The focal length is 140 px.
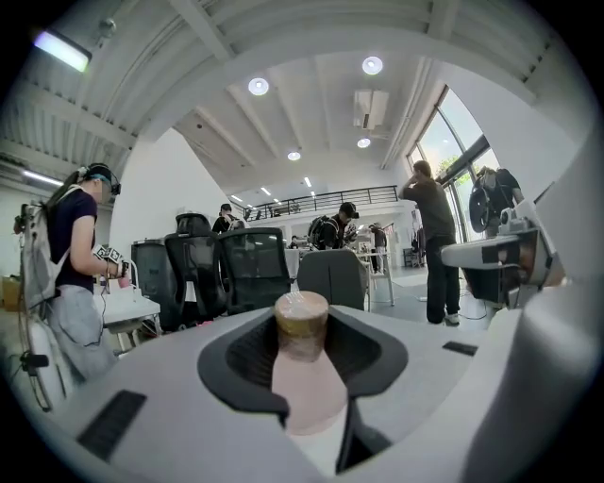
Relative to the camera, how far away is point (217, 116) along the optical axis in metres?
3.756

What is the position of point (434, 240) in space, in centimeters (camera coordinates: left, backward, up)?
(-113.9, -95.8, -1.2)

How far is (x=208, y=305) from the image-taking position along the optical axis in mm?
940

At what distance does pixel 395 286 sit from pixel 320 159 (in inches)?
242.87

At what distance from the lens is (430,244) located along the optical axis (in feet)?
3.293

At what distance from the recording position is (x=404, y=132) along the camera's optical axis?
12.355 feet

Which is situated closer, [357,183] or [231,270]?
[231,270]

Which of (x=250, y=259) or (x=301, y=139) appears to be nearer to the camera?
(x=250, y=259)

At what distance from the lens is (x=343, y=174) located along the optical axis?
6.257m

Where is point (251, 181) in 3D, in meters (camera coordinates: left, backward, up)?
(2.559, -6.771, 2.927)

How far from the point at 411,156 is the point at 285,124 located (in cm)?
544.2

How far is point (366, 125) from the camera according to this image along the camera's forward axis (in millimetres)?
4003

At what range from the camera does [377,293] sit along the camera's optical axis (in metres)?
2.366

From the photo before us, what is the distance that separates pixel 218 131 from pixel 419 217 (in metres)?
8.367

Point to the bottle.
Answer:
(303, 373)

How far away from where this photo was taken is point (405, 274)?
3755mm

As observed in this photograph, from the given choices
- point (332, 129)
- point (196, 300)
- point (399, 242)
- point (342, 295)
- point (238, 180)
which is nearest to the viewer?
point (342, 295)

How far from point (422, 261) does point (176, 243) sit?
6540 millimetres
